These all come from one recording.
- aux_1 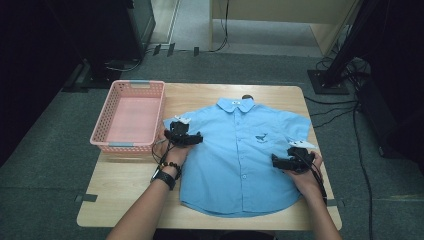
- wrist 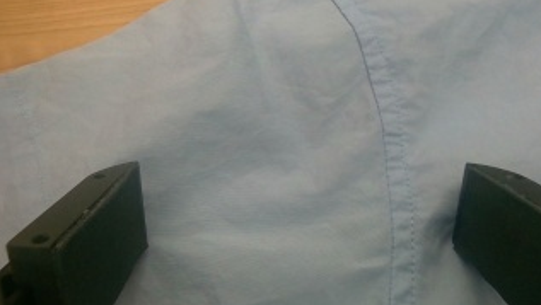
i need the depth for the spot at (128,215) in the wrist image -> Estimated at 8.1cm.
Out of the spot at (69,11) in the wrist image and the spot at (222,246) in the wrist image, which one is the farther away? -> The spot at (69,11) in the wrist image is farther.
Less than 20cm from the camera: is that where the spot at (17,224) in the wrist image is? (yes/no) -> yes
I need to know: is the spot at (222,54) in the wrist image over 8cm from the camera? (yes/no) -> yes
